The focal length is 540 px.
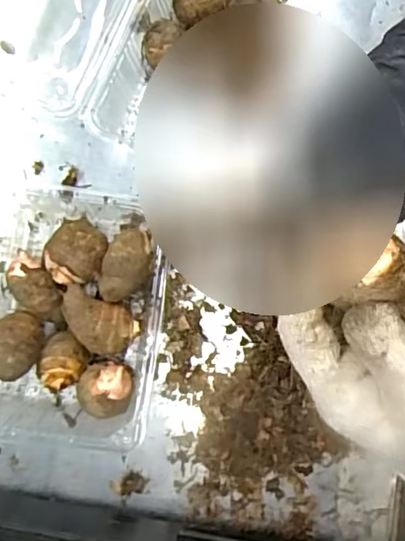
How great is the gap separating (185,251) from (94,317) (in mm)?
91

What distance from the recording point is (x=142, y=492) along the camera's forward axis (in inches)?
16.58

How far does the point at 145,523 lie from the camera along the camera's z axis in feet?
1.31

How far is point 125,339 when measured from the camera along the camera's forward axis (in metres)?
0.40

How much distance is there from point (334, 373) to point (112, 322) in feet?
0.64

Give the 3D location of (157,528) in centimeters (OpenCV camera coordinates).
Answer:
(-3.0, 17.2, 39.5)

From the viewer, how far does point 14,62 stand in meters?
0.43

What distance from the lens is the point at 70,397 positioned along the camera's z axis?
1.403 feet

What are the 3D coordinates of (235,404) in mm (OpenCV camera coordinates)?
(25, 96, 417)

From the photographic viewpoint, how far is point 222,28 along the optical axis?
0.40 m

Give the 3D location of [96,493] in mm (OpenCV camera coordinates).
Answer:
(-79, 162, 429)

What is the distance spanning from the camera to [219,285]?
0.43m

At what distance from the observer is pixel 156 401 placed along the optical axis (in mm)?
430

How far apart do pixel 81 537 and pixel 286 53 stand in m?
0.38

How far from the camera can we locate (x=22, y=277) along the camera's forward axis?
39.4cm
